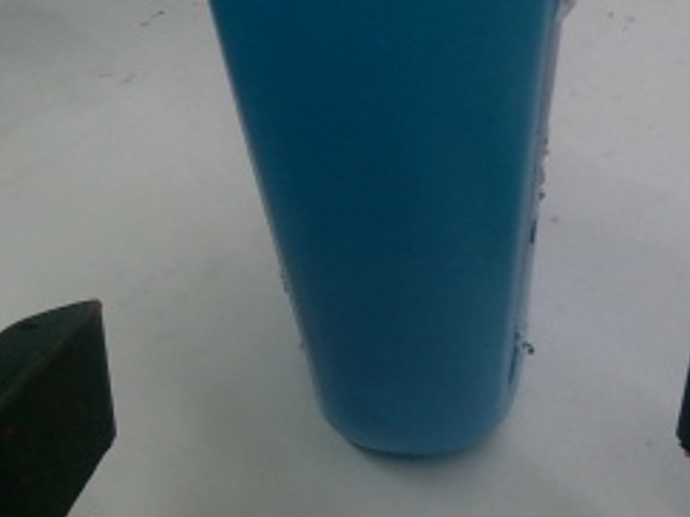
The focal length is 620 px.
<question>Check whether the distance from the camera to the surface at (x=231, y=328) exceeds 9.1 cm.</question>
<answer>Yes</answer>
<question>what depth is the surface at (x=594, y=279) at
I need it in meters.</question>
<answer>0.213 m</answer>
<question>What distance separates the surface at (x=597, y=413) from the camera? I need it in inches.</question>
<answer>7.1 in</answer>
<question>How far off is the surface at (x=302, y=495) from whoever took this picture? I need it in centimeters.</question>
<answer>17.7 cm</answer>
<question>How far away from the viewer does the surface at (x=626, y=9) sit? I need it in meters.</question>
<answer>0.318 m</answer>
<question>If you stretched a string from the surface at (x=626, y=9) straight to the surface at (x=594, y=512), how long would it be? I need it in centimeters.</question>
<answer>26.0 cm</answer>
